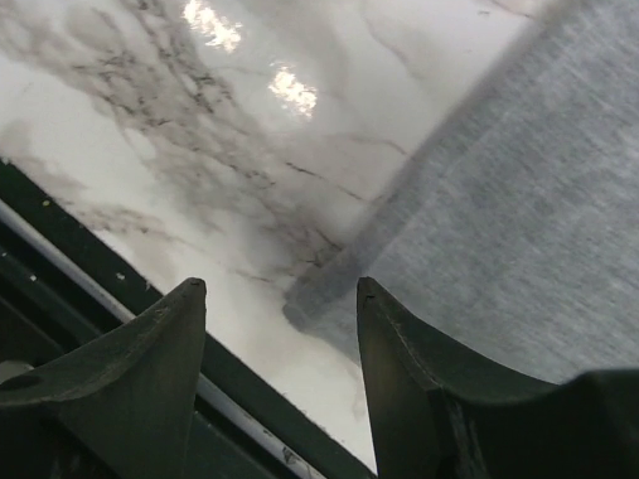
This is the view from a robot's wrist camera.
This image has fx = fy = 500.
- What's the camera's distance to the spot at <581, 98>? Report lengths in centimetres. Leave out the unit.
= 13.0
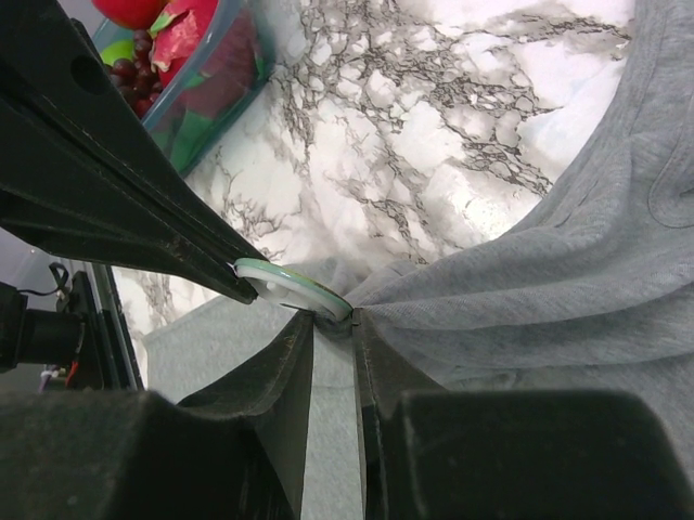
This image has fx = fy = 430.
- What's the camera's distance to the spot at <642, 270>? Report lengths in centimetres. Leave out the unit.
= 17.8
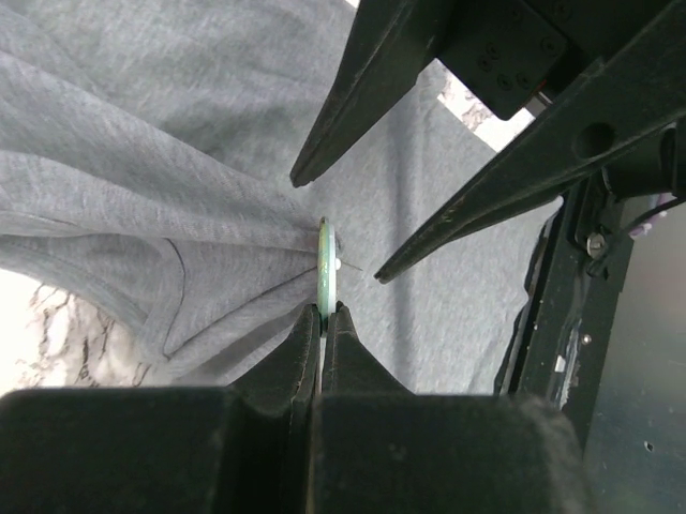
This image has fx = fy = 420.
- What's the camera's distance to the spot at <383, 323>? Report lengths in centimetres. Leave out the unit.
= 30.6
